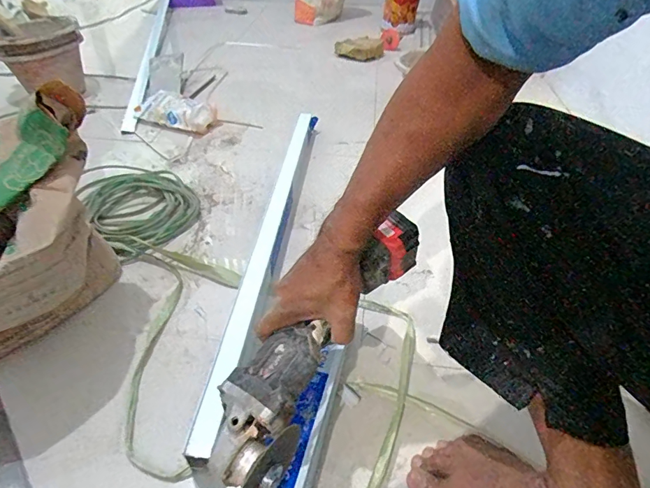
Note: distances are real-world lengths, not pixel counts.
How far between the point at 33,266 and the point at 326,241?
1.144 feet

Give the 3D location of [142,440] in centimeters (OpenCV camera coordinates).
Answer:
(-24.1, 25.8, 55.4)

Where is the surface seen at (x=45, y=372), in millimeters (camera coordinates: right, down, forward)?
(-406, 187, 606)

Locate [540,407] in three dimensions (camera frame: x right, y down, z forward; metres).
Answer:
(0.220, 0.168, 0.439)

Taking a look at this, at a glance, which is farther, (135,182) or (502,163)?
(135,182)

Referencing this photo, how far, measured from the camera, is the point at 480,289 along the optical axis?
47.4 centimetres

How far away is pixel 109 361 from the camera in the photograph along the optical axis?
65.0 centimetres

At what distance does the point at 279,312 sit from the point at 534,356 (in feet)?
0.873

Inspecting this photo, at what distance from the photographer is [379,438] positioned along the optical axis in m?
0.567

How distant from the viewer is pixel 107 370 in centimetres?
64.0

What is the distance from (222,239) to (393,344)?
40.3 cm

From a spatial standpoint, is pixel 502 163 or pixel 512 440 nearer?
pixel 502 163

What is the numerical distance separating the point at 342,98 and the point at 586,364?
5.544 feet

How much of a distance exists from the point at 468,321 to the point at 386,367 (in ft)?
0.689

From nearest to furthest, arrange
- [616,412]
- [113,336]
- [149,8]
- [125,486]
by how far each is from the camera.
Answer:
1. [616,412]
2. [125,486]
3. [113,336]
4. [149,8]

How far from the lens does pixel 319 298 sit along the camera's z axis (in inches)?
17.40

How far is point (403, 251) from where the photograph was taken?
503 mm

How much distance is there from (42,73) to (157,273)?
94.1 centimetres

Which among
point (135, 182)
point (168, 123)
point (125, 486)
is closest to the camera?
point (125, 486)

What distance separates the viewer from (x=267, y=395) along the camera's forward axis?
15.83 inches

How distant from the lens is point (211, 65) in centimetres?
161.0

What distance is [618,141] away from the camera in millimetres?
387

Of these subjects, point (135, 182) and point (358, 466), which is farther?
point (135, 182)
